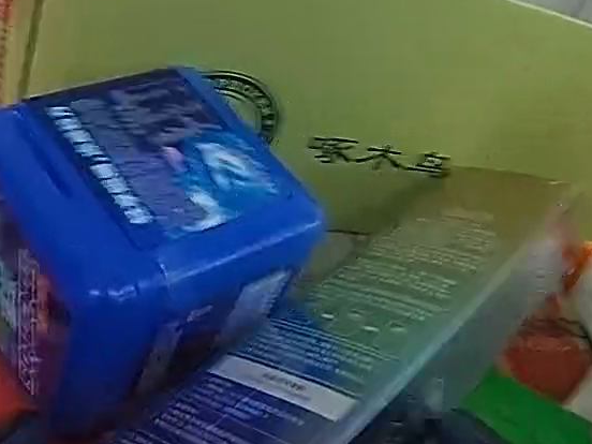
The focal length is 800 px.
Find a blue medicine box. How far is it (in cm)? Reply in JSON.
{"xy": [131, 231], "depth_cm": 14.1}
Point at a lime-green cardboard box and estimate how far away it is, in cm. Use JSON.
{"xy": [381, 75], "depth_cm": 19.5}
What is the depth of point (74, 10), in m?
0.166
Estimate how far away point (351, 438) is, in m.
0.130
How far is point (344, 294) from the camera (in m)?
0.167
